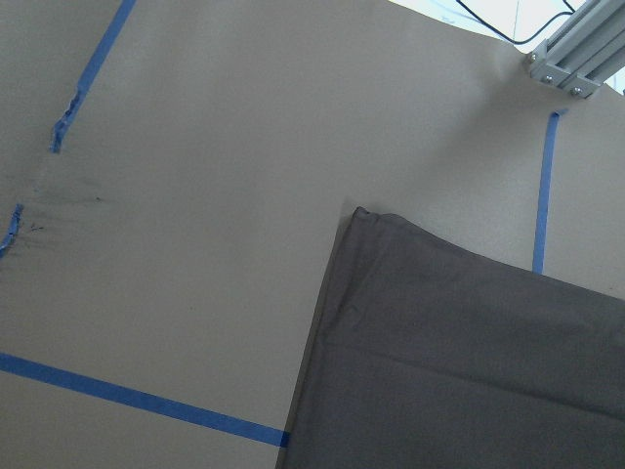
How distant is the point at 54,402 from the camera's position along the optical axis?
285mm

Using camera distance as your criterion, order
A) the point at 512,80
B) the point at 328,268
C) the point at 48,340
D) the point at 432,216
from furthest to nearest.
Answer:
the point at 512,80
the point at 432,216
the point at 328,268
the point at 48,340

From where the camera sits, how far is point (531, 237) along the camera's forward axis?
0.395 m

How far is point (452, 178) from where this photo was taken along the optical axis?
1.301 ft

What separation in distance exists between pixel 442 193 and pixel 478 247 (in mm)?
54

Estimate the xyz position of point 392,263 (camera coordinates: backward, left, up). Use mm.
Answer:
(-358, -62, -21)

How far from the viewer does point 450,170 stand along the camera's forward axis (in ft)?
1.307

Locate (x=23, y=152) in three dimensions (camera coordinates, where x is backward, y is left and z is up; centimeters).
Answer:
(-32.7, 20.9, 6.1)

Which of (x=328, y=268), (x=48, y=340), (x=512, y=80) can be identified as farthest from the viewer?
(x=512, y=80)

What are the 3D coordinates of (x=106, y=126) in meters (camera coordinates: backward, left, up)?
(-0.346, 0.157, 0.084)

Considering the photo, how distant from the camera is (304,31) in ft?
1.346

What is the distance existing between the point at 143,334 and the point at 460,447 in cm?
23.8

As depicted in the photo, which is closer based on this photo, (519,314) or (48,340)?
(48,340)

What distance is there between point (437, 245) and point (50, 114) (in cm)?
31.6

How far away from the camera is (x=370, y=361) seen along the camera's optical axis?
33.2cm

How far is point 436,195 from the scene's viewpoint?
1.272 ft

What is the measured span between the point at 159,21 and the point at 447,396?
37.9cm

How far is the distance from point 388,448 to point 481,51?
37.3 cm

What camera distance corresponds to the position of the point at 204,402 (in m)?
0.303

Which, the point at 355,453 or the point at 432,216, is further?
the point at 432,216

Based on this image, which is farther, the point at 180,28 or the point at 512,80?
the point at 512,80

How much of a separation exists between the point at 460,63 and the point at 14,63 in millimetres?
383

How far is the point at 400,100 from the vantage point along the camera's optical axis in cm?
41.0
